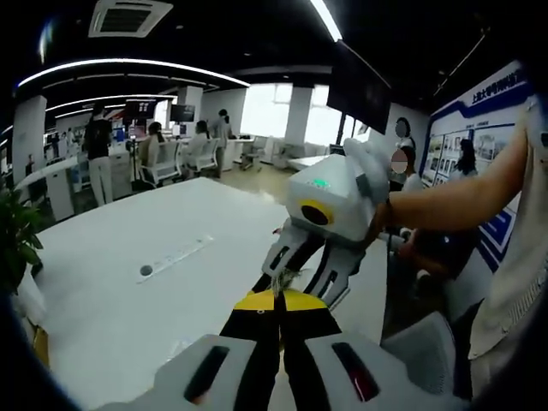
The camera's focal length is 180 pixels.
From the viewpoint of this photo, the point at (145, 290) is 32.4 centimeters away.
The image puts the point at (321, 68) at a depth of 319.3 centimeters.
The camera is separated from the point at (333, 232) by 14.2 centimeters.
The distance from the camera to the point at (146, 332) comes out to 22.8 centimeters.
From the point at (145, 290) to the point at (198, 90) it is 731.7 centimeters.
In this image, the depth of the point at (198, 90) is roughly 538.2 centimeters.
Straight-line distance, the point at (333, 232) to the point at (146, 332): 40.6 centimeters.
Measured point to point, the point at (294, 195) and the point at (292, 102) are 561.3 centimeters apart.
